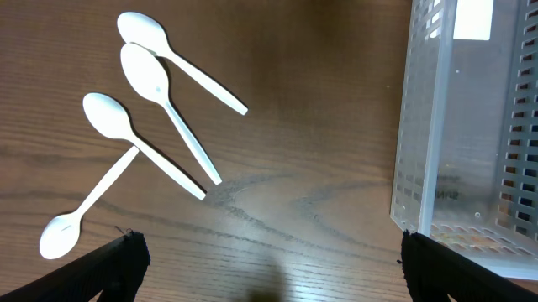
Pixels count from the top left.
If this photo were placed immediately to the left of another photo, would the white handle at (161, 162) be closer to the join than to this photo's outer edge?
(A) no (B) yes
(A)
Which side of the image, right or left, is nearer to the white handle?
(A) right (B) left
(B)
